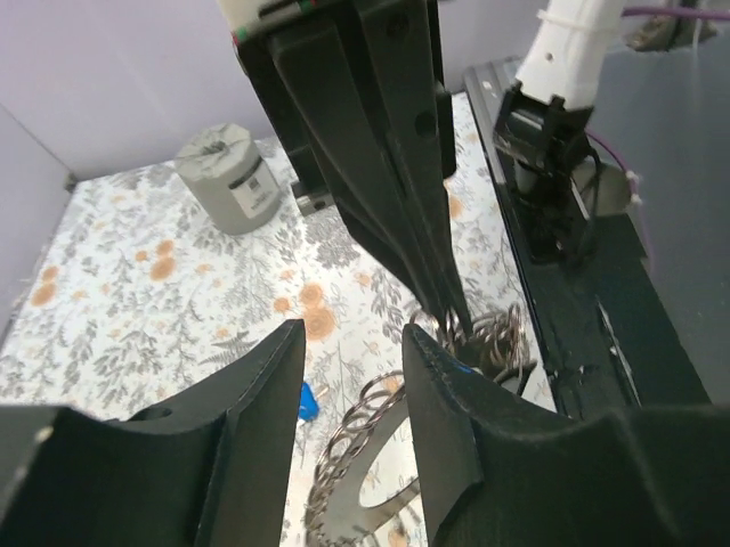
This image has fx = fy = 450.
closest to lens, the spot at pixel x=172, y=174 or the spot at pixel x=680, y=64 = the spot at pixel x=680, y=64
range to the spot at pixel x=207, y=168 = 55.7 centimetres
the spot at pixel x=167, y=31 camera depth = 64.3 centimetres
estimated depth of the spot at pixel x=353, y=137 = 15.4 centimetres
